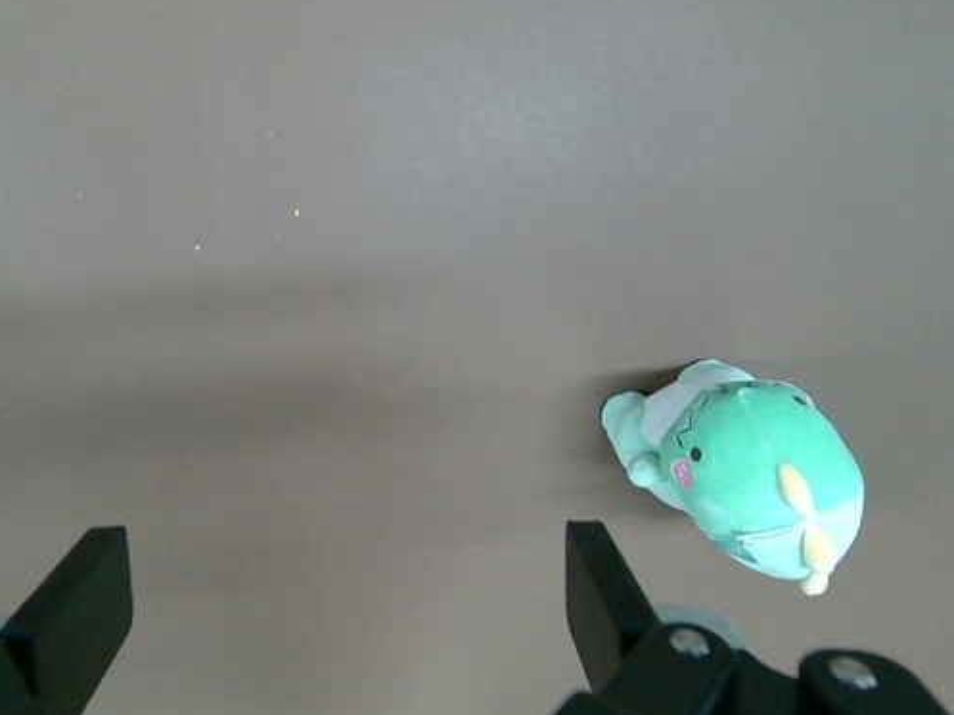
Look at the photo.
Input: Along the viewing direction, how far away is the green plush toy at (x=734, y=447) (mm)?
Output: 414 millimeters
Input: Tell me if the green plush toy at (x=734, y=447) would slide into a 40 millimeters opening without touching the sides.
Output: nope
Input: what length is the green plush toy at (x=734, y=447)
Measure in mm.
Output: 146 millimeters
